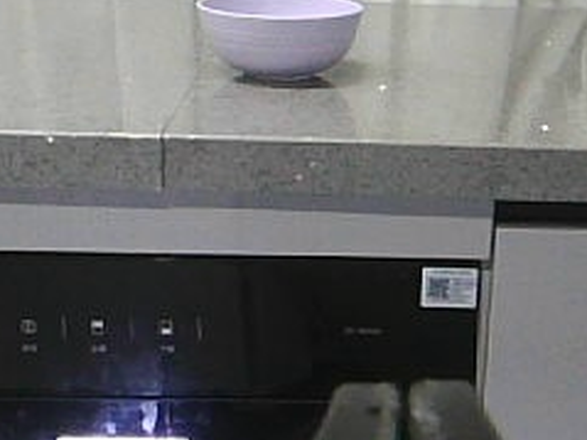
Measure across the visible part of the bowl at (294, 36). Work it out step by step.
Real span ≈ 11.7 cm
Opposite edges: (205, 36), (354, 36)
Apparent span = 354 - 205 = 149 px
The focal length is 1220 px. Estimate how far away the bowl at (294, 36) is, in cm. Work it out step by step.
Distance = focal length · real span / apparent span = 1220 · 11.7 / 149 = 95.8 cm
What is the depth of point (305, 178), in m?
0.821
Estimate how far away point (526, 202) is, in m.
0.851
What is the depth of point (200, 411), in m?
0.885
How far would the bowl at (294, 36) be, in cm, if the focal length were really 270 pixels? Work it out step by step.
Distance = focal length · real span / apparent span = 270 · 11.7 / 149 = 21.2 cm
